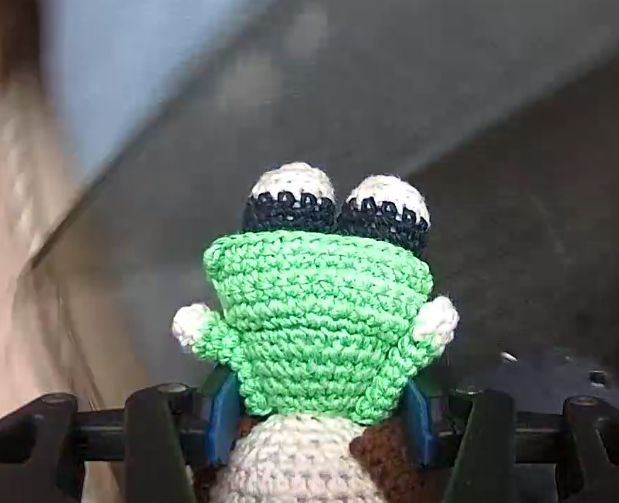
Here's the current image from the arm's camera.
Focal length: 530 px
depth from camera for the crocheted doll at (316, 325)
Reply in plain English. Seen from the camera, the crocheted doll at (316, 325) lies at a depth of 110 mm.
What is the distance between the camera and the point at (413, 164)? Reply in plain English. From the viewpoint of this photo, the point at (413, 164) is 213 mm away.
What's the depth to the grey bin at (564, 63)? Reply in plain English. The grey bin at (564, 63) lies at roughly 168 mm from the camera.
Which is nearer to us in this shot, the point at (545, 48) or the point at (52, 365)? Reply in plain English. Comparing the point at (545, 48) and the point at (52, 365), the smaller distance from the camera belongs to the point at (545, 48).
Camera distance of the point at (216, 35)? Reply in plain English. Measured from the camera, the point at (216, 35) is 275 mm away.
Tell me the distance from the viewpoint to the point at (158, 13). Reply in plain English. In camera coordinates, the point at (158, 13) has a depth of 306 mm.
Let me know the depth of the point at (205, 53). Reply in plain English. From the lens, the point at (205, 53) is about 281 mm away.
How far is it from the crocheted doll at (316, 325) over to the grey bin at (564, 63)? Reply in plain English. The Euclidean distance from the crocheted doll at (316, 325) to the grey bin at (564, 63) measures 138 mm.
